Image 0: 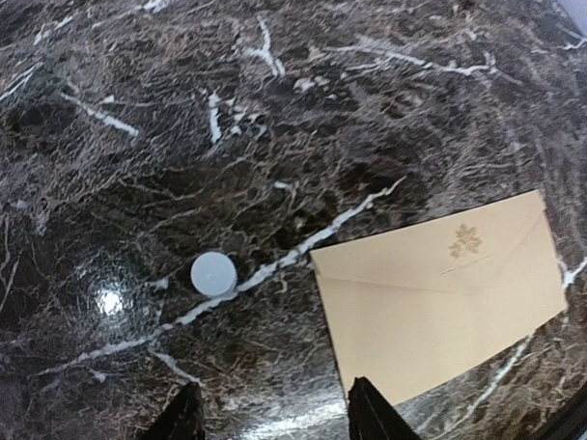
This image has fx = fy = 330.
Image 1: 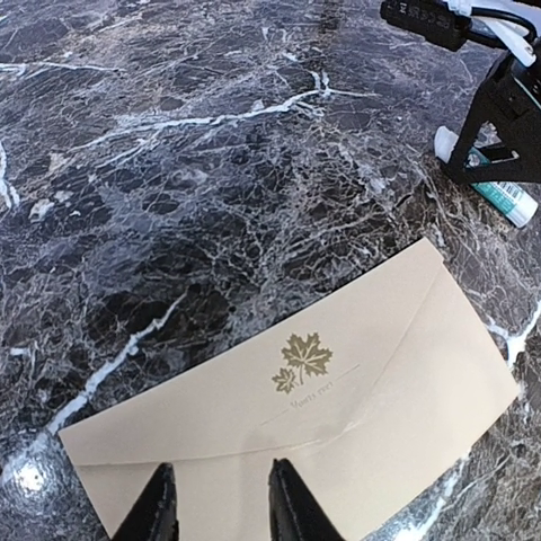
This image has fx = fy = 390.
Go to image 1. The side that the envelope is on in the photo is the right.
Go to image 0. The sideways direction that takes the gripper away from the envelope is left.
